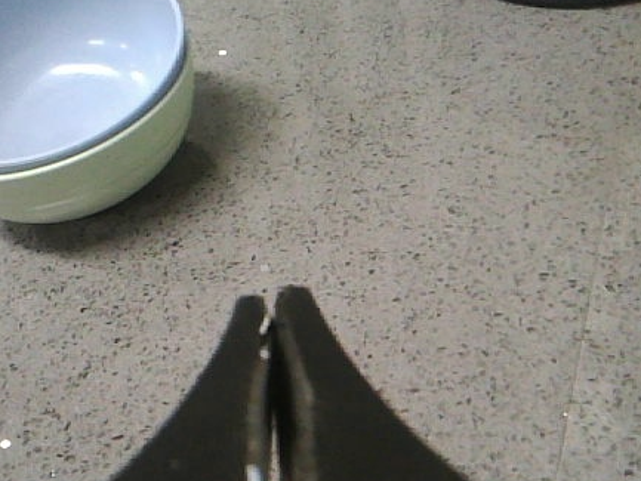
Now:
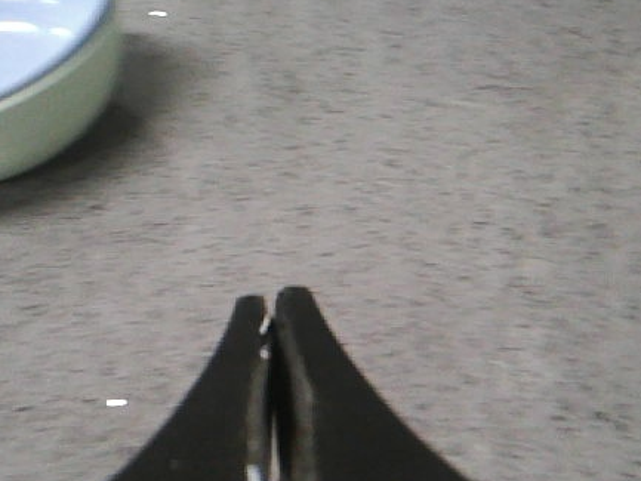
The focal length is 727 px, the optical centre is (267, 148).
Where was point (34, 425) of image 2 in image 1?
[125, 456]
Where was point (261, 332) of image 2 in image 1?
on the gripper
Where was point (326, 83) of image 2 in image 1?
[389, 128]
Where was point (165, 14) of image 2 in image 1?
[229, 53]
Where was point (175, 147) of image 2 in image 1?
[245, 188]
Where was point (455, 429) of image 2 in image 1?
[525, 477]
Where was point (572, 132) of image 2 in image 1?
[633, 184]
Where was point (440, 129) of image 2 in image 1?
[502, 177]
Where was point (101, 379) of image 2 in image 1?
hidden
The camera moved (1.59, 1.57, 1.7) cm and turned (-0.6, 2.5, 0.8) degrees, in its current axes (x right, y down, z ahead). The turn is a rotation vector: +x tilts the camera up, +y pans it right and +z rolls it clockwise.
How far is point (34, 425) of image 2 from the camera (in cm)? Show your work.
In image 1: (125, 456)
Lens distortion: small
With the camera's turn undone = (125, 456) rotated by (0.6, -2.5, -0.8) degrees = (97, 452)
Shift in x = 97 - 34 = 63 px
Pixels from centre = 97 - 267 = -170 px
Depth = (focal length * move right - pixels from centre * move ahead) / shift = (727 * 1.59 - (-170) * 1.7) / 63 = (1155.93 - (-289)) / 63 = 1444.93 / 63 = 22.9 cm
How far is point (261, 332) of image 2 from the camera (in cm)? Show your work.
In image 1: it moves with the camera, so can't triangulate
Depth by eye ~ 9.7 cm
